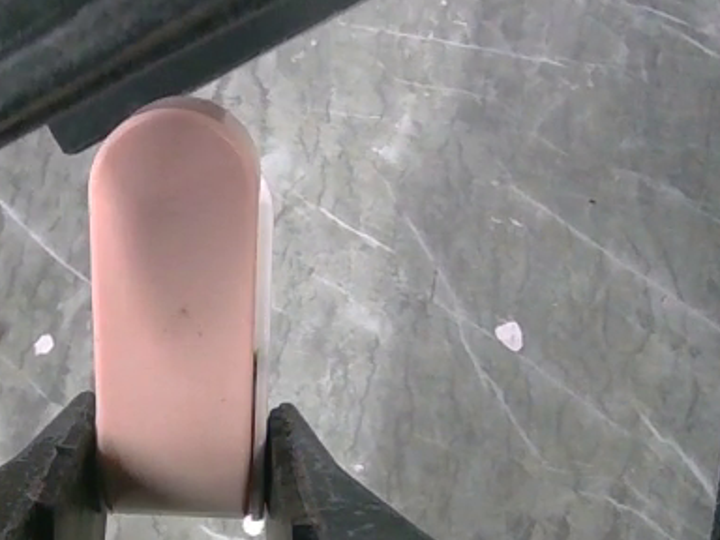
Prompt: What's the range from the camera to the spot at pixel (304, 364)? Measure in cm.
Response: approx. 27.4cm

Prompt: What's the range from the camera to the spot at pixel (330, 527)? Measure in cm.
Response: approx. 8.6cm

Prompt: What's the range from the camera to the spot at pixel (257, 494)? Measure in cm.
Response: approx. 12.0cm

